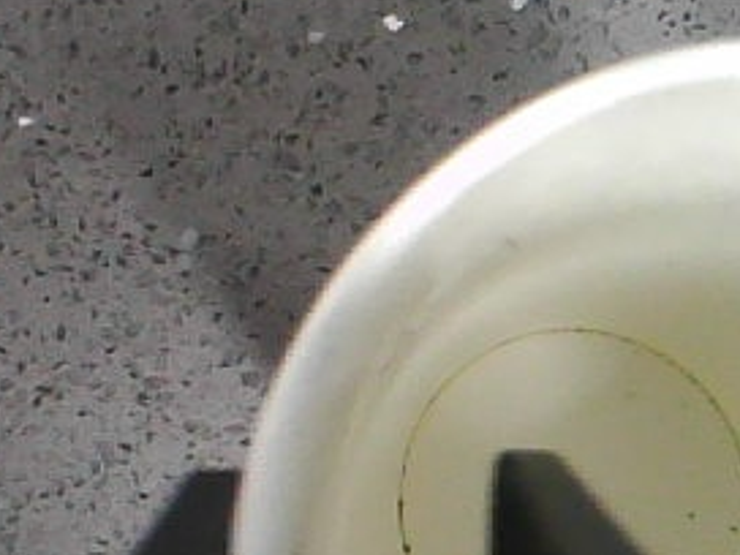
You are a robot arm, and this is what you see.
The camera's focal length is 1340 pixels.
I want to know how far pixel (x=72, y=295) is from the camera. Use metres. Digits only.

0.235

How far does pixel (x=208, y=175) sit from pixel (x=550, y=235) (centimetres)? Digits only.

10.7

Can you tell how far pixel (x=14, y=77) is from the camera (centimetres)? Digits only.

24.0

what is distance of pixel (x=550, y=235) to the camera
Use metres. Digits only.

0.141

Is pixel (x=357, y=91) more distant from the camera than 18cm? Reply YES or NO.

YES

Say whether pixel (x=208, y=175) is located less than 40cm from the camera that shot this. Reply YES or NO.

YES

